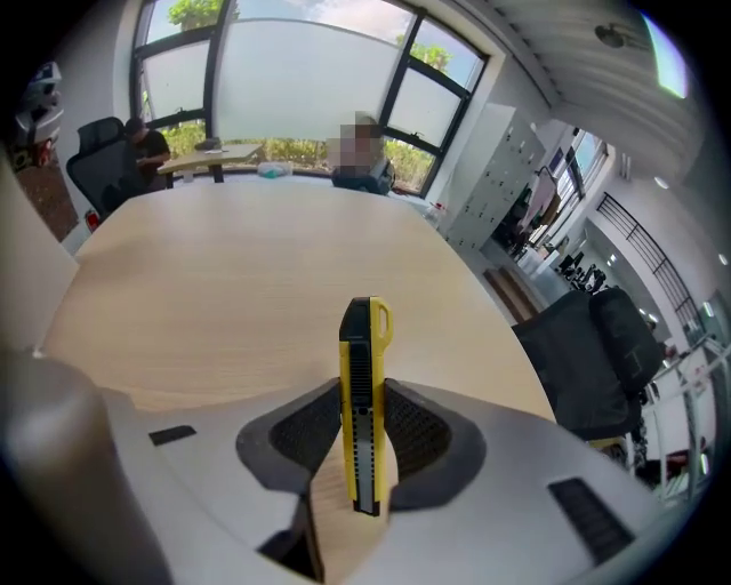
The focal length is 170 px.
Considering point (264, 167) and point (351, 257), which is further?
point (264, 167)

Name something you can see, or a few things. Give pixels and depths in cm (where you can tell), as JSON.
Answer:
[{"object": "black office chair", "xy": [593, 355]}, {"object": "utility knife", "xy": [362, 400], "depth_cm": 10.4}]

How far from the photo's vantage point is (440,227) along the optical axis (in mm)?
1911

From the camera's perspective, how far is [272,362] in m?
0.19

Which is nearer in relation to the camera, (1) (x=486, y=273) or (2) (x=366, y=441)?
(2) (x=366, y=441)

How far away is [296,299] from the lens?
0.24 meters

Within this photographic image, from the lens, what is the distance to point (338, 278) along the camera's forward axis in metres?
0.29

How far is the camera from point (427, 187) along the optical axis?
1.96m

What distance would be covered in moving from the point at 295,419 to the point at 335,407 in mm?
36

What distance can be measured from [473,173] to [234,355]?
86.88 inches

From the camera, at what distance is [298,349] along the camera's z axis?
205mm

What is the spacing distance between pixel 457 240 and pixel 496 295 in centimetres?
82.4

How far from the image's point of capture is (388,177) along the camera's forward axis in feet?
5.02

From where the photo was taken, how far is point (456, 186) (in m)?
1.59

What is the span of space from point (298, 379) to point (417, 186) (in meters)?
2.50

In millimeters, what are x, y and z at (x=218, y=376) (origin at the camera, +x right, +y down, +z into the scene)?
(-162, 85, 154)

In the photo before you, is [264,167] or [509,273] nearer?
[264,167]

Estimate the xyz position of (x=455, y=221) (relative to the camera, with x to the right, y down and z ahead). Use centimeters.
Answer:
(102.3, -89.2, 172.5)
